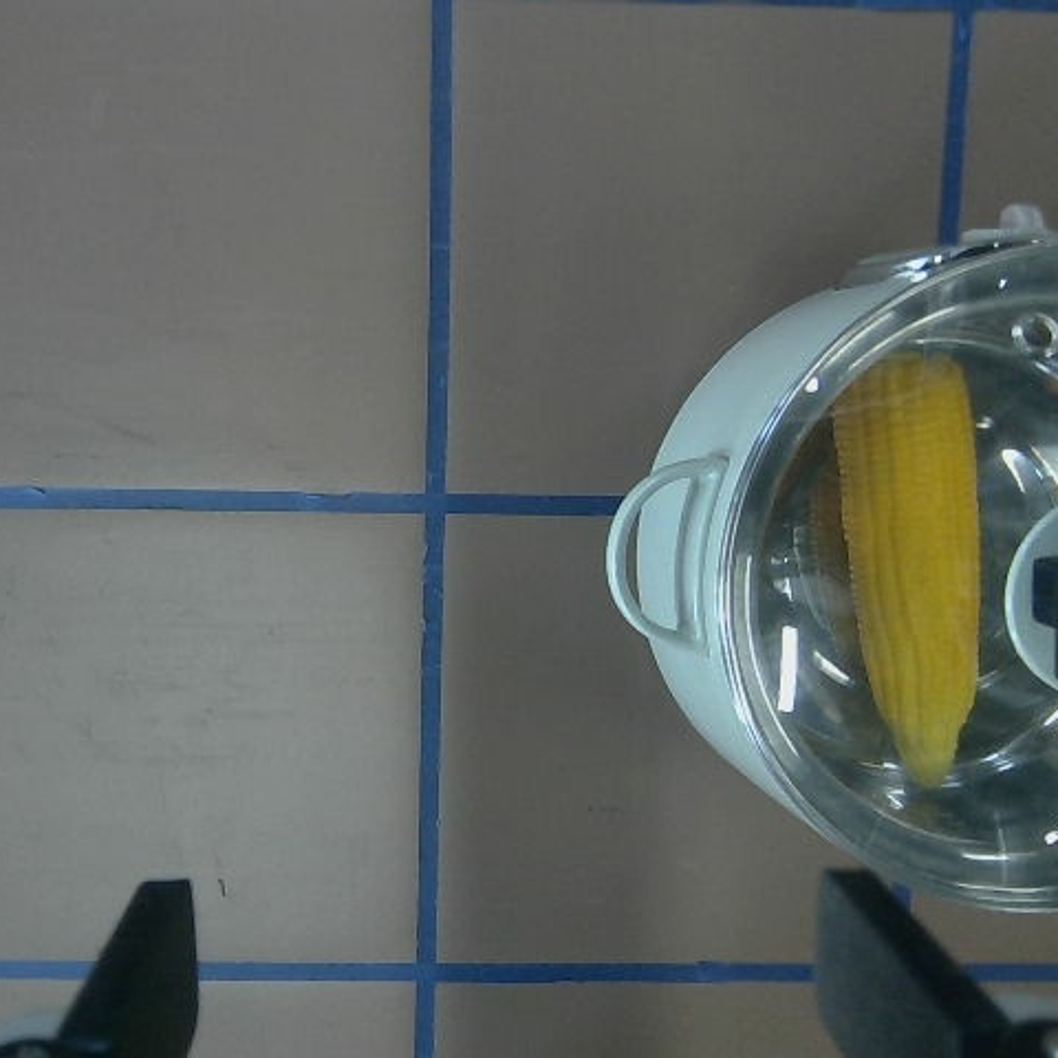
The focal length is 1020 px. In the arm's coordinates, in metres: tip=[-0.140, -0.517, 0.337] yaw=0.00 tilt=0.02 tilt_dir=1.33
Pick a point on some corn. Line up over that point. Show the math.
Corn: pixel (904, 435)
Going straight down, the gripper lands at: (441, 588)
Gap right in the picture ≈ 0.179 m
Gap up in the picture ≈ 0.073 m
Picture right, in the arm's axes = (cos(yaw), sin(yaw)) = (cos(0.00), sin(0.00)) = (1.000, 0.000)
Picture up, in the arm's axes = (-sin(yaw), cos(yaw)) = (0.000, 1.000)
Move = gap right · picture right + gap up · picture up = 0.179 · (1.000, 0.000) + 0.073 · (0.000, 1.000) = (0.179, 0.073) m
New position = tip + move = (-0.140, -0.517) + (0.179, 0.073) = (0.039, -0.444) m
Distance to move = √(0.179² + 0.073²) = 0.193 m
Lined up before moving (within 0.02 m)? 0.193 ≥ 0.02, so no
